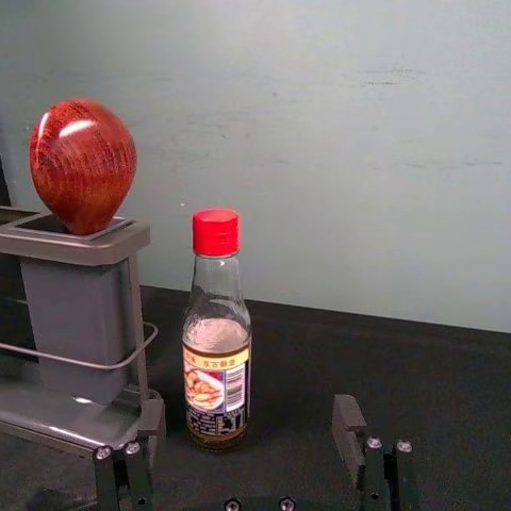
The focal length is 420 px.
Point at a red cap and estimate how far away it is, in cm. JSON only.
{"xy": [215, 224], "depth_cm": 24.5}
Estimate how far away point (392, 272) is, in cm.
78.3
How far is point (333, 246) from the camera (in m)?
0.801
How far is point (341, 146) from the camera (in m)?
0.734
